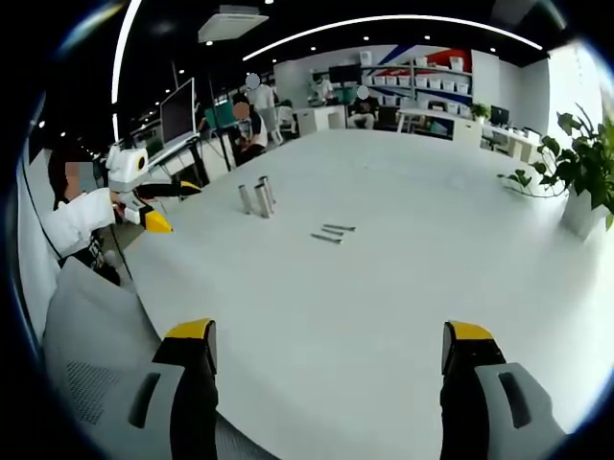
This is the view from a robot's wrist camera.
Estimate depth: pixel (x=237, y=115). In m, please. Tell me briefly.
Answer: Approximately 1.733 metres.
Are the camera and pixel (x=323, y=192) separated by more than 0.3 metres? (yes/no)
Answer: yes
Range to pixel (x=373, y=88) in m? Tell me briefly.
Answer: The camera is 4.214 metres from pixel (x=373, y=88).
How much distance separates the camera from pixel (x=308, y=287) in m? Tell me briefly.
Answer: It's 0.246 metres away.
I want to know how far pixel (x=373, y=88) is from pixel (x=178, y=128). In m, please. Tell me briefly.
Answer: About 5.346 metres.
